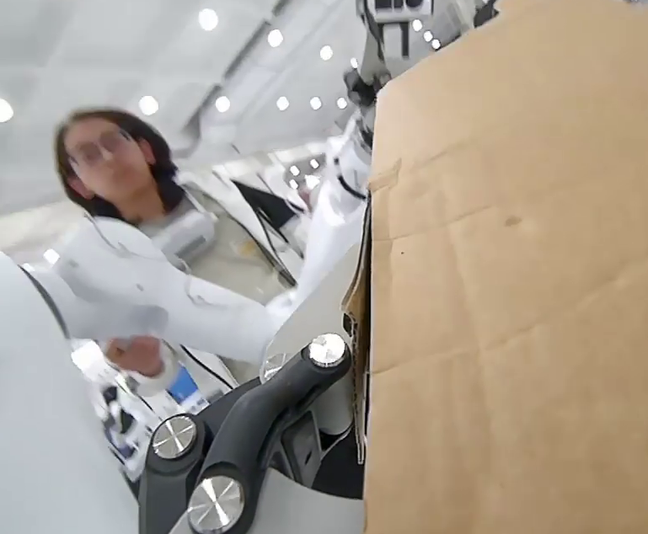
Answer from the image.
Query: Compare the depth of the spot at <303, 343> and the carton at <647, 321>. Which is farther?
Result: spot at <303, 343>
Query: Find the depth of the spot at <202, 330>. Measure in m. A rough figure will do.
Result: 0.55
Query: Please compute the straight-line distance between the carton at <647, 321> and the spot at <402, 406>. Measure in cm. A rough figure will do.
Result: 4
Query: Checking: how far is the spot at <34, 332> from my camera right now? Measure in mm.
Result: 362
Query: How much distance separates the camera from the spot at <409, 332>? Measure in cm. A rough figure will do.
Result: 7
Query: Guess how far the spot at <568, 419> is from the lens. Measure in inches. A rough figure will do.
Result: 2
